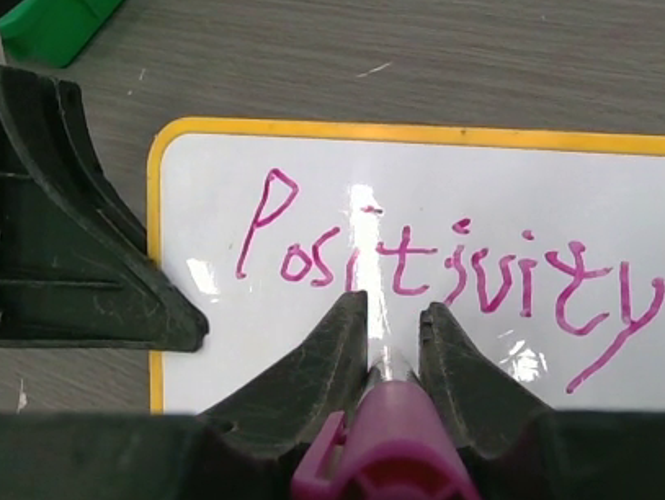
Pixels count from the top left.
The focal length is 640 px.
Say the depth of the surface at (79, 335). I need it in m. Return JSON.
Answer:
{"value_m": 0.252}
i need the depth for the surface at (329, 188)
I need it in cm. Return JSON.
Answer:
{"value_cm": 22.1}
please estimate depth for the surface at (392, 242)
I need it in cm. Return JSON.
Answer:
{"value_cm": 21.3}
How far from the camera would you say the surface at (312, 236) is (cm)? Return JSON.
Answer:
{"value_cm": 22.6}
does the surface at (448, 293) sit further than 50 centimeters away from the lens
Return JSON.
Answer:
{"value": false}
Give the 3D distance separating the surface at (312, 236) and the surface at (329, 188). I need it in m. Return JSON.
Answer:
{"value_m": 0.018}
